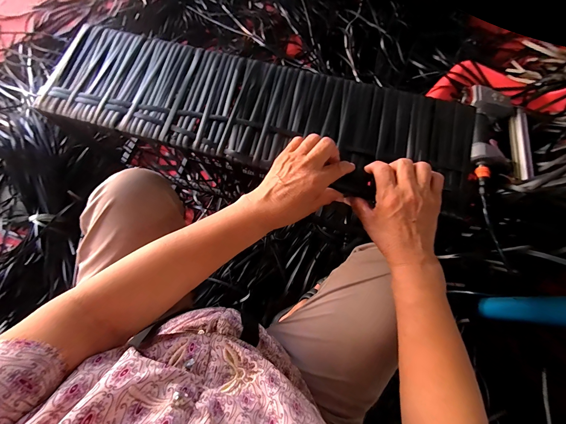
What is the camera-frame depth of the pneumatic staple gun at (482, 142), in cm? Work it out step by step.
Opposite edges: (472, 86), (531, 178)
Actual span parallel to the image plane ≈ 25.0 cm
Span in pixels = √((531 - 472)² + (178 - 86)²) = 109 px
Focal length ≈ 270 px
Depth = focal length · actual span / span in pixels = 270 · 25.0 / 109 = 61.9 cm
